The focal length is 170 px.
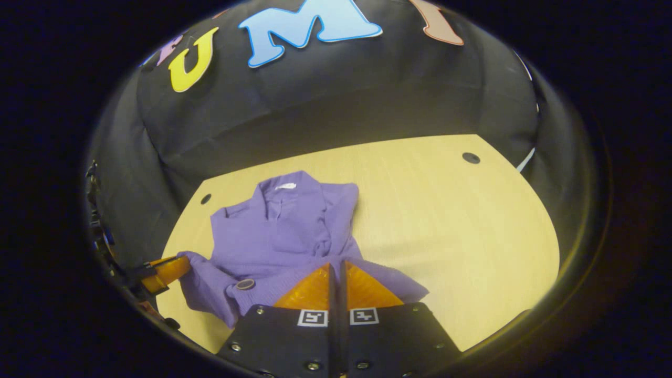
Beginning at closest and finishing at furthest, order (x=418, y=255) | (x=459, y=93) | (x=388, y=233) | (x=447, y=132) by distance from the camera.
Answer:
(x=418, y=255) → (x=388, y=233) → (x=459, y=93) → (x=447, y=132)

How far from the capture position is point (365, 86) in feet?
1.15

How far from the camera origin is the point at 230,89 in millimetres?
329

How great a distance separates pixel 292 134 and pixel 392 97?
31.3 cm

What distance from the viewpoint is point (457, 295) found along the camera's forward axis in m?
0.15

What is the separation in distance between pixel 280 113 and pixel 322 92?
13.5 centimetres

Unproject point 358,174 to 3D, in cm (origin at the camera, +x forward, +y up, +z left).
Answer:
(39.1, 4.9, -5.2)

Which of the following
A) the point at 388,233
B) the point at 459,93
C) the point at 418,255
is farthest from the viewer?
the point at 459,93

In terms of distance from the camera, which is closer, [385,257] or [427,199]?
[385,257]

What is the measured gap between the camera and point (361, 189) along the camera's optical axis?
0.35 metres

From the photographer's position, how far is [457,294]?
150 millimetres

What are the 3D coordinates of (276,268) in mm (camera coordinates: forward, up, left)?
(227, -133, 93)

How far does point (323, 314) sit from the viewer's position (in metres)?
0.06

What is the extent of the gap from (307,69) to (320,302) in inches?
19.03

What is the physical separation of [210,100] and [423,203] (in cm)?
67.1

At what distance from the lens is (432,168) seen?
35.2 centimetres

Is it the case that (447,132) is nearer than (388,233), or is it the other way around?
(388,233)

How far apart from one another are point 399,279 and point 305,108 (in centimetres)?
46.5

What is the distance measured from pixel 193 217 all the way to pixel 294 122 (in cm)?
49.2

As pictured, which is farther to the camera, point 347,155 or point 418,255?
point 347,155

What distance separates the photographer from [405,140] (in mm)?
465

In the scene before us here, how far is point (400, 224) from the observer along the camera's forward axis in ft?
0.88

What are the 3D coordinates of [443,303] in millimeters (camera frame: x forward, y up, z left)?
(149, -171, -147)
